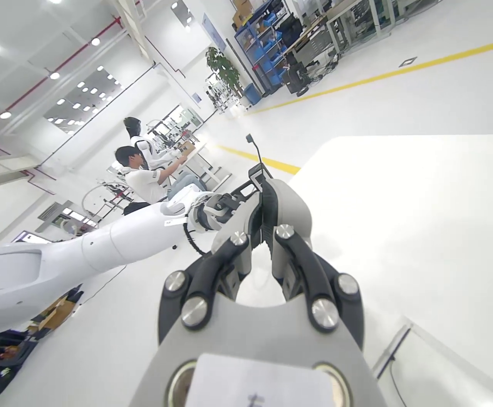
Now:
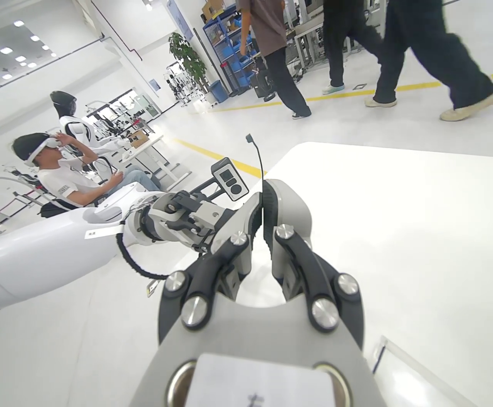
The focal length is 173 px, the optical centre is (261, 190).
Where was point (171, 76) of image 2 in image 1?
[209, 87]
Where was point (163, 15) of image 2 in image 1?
[200, 33]
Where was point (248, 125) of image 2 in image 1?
[281, 123]
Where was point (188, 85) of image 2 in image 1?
[224, 93]
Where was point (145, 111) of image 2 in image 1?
[190, 122]
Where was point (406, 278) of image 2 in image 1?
[438, 268]
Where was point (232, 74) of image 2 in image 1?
[264, 74]
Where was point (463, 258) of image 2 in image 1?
out of view
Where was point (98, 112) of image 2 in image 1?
[155, 129]
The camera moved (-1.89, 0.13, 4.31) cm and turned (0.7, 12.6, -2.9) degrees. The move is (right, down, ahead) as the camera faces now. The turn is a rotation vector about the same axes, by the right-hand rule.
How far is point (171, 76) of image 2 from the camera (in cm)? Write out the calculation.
Same point in image 1: (209, 87)
Lens distortion: small
Corrected for the turn = (209, 87) rotated by (-0.7, -12.6, 2.9) degrees = (170, 77)
Shift in x = 170 - 171 = -1 px, too small to triangulate
Depth by eye ≈ 519.4 cm
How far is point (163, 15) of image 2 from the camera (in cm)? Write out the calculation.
Same point in image 1: (200, 33)
Lens distortion: small
Corrected for the turn = (200, 33) rotated by (-0.7, -12.6, 2.9) degrees = (163, 16)
Shift in y = 16 - 15 = 1 px, too small to triangulate
Depth by eye ≈ 466.9 cm
